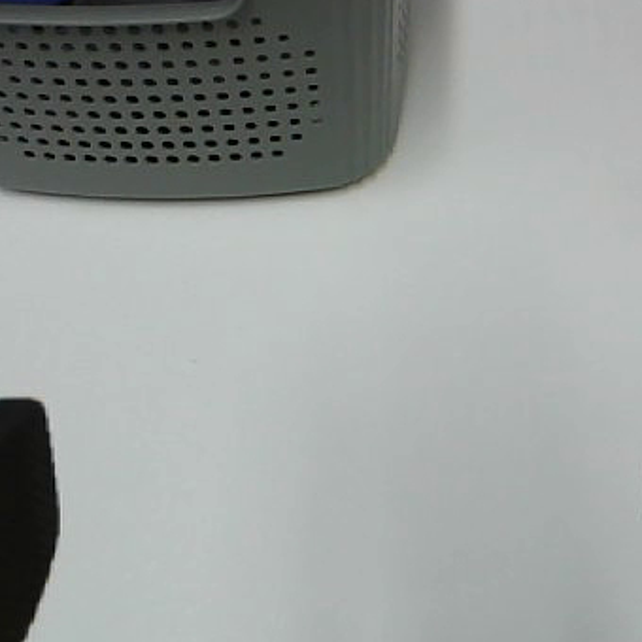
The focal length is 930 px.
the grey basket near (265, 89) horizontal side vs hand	left
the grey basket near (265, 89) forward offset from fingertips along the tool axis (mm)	308
